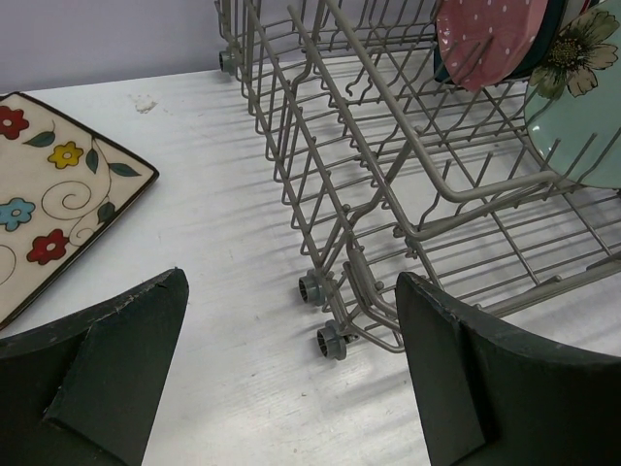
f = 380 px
How much distance separates the camera from the point at (325,46)?
A. 82 centimetres B. 36 centimetres C. 54 centimetres
-> C.
How far apart, point to point, are the point at (325,46) and the point at (461,296)?
A. 39 centimetres B. 81 centimetres
-> A.
how far the point at (581,314) from the point at (391,258)
A. 10 centimetres B. 22 centimetres
-> B.
what's the real distance the point at (120,442) to the point at (123,125)
A. 76 centimetres B. 43 centimetres
-> B.
What's the range from the camera to the point at (461,296)?
A. 65 centimetres B. 40 centimetres
-> B.
Tell me how far into the scene the point at (123,125) sits, measured from the camera.
A. 45 centimetres B. 99 centimetres C. 67 centimetres
-> A.
